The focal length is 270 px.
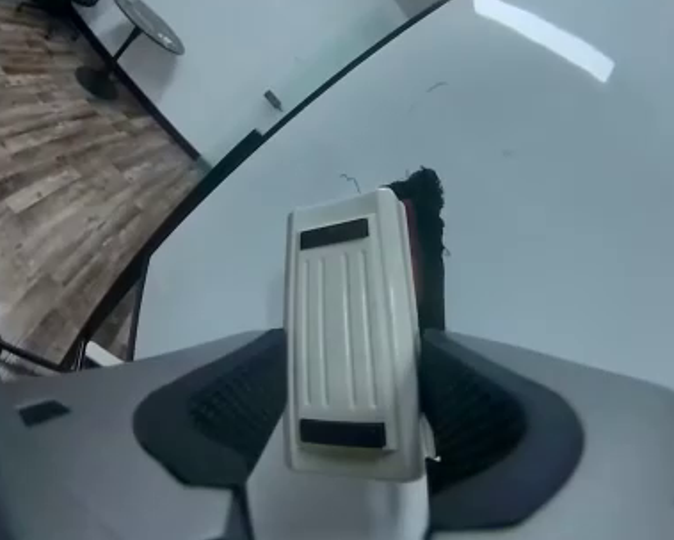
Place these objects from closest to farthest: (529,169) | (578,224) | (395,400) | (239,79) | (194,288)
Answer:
(395,400)
(578,224)
(529,169)
(194,288)
(239,79)

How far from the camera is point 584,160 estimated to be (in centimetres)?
11.7

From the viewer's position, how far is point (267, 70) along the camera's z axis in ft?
6.19

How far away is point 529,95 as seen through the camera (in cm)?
15.0

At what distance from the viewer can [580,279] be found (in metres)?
0.11

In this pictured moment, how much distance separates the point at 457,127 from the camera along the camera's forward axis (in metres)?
0.18

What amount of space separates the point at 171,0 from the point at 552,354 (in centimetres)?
297.0

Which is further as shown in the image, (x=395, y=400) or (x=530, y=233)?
(x=530, y=233)

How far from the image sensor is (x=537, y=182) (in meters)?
0.13

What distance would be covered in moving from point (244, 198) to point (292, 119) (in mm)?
142

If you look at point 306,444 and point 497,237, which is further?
point 497,237

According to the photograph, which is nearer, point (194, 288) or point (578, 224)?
point (578, 224)

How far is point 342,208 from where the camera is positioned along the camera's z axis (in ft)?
0.35

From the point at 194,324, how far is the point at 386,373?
0.850 feet

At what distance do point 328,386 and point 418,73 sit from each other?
303 mm

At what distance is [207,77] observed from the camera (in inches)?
72.48

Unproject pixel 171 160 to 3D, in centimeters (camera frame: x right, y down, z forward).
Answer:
(-144.4, -87.3, 199.4)

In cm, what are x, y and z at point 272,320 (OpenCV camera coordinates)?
(-5.1, 4.1, 21.8)

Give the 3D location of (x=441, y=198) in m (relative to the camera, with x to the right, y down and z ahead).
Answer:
(0.071, -0.047, 0.170)

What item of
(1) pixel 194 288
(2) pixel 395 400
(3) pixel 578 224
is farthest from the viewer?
(1) pixel 194 288

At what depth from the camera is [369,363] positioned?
94 mm

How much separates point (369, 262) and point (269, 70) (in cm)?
254.4

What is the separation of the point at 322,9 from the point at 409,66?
2.39m
